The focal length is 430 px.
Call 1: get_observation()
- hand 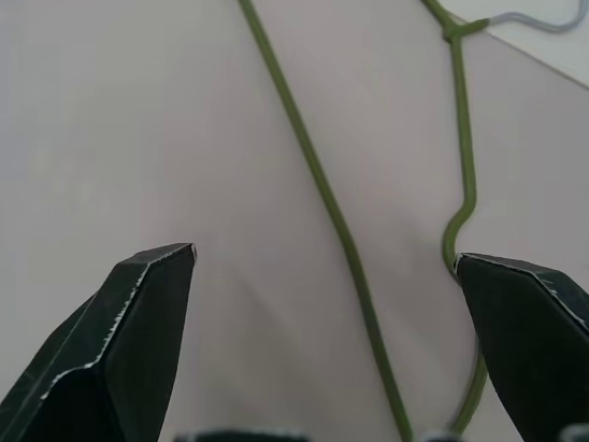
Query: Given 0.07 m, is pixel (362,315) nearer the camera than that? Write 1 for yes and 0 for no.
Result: 0
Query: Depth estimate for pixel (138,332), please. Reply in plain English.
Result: Its depth is about 0.066 m.
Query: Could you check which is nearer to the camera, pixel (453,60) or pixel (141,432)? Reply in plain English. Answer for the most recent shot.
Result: Closer: pixel (141,432)
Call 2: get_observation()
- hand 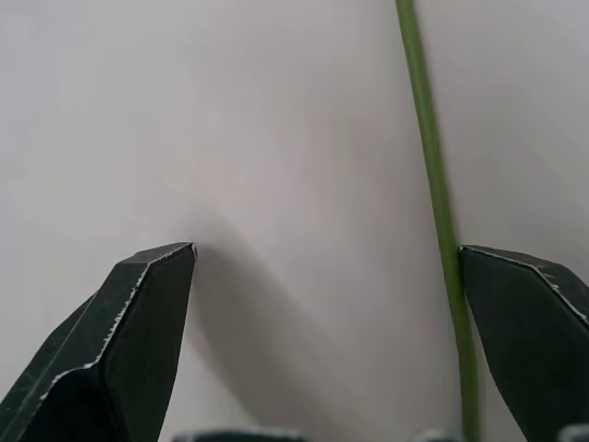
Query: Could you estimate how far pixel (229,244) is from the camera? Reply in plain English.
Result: About 0.105 m.
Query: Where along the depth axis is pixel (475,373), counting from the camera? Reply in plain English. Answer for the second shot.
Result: Maybe 0.096 m.
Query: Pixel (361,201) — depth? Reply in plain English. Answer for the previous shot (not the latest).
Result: Roughly 0.144 m.
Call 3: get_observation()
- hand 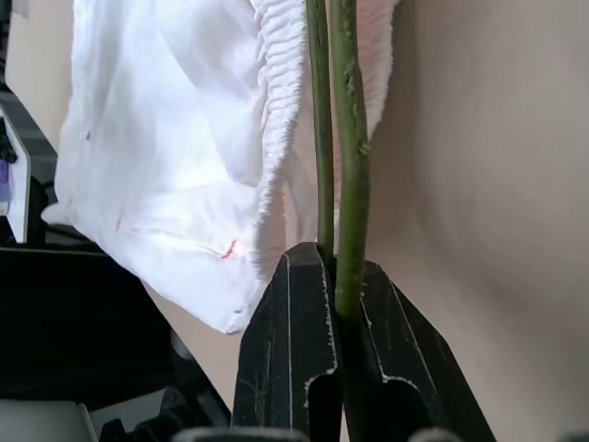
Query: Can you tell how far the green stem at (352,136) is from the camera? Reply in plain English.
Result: Estimated at 0.061 m.
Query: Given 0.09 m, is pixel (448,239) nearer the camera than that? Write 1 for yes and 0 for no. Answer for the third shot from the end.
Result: 0
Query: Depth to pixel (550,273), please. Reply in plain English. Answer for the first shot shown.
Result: 0.074 m from the camera.
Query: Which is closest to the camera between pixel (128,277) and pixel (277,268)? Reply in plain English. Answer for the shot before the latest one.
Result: It looks like pixel (128,277) is nearer.
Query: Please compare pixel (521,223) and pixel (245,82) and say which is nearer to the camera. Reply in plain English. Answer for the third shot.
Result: pixel (521,223)
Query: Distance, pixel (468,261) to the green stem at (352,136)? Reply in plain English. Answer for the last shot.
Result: I get 0.073 m.
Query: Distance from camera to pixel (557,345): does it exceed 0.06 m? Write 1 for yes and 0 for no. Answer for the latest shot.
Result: 1
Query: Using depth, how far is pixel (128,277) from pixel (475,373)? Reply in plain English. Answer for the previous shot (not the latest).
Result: It's about 0.078 m.
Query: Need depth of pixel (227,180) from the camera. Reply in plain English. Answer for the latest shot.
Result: Somewhere near 0.188 m.
